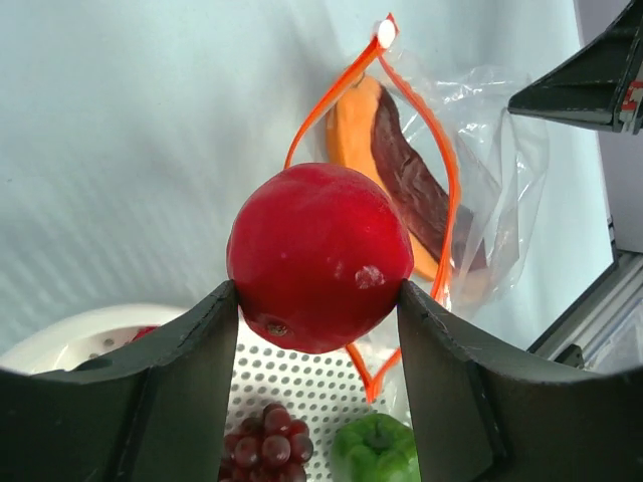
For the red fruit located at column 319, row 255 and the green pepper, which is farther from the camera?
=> green pepper
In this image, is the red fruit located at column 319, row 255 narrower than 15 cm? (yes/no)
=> yes
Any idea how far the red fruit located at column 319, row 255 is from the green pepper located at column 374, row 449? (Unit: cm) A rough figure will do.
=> 26
